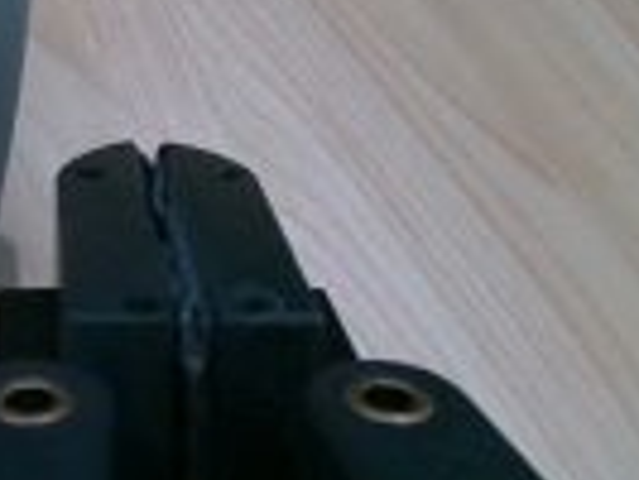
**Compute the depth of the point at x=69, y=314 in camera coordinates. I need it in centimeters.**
8

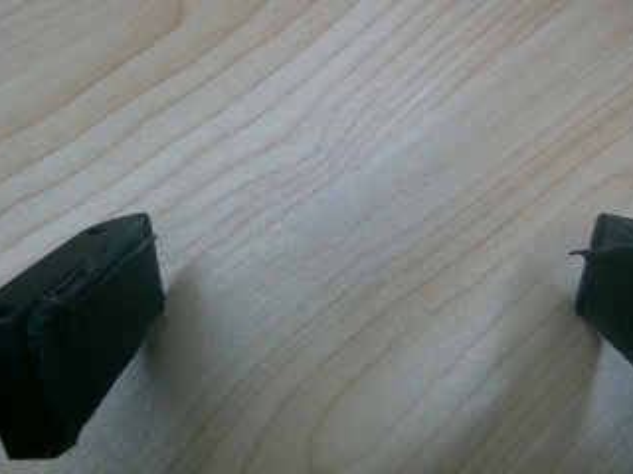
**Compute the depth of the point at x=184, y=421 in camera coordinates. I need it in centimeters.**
9

